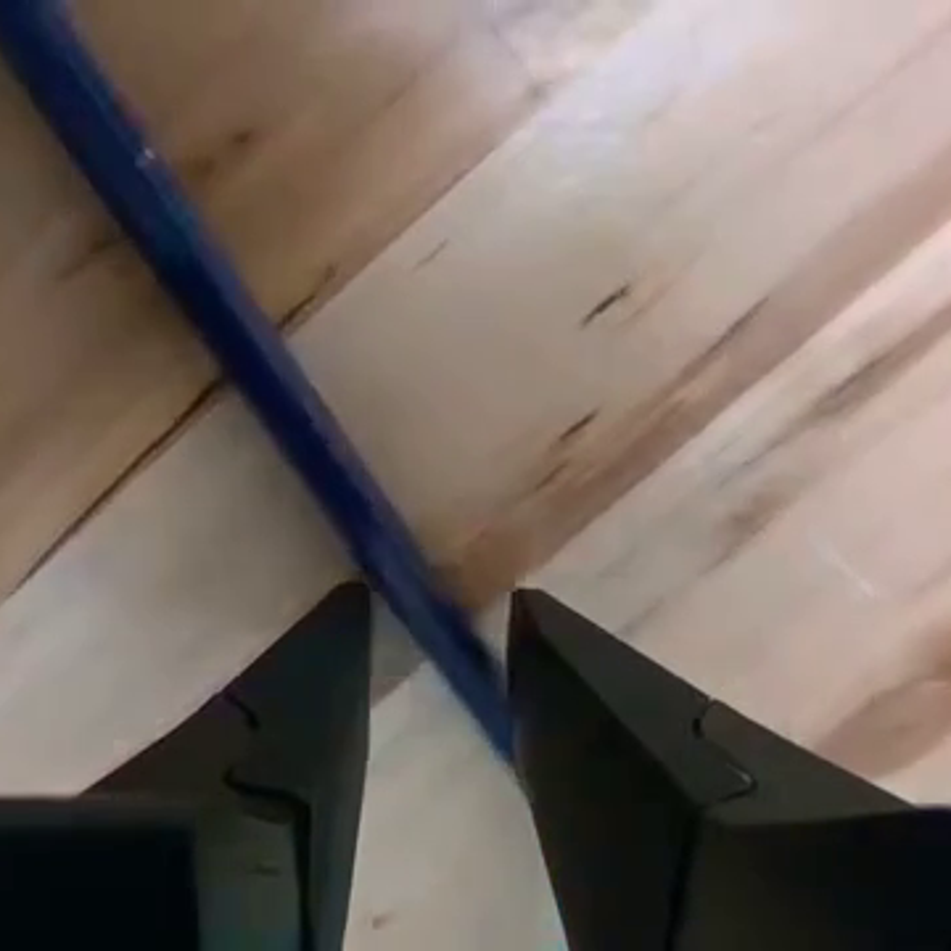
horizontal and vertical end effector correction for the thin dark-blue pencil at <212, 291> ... 2.7 centimetres left, 4.4 centimetres up
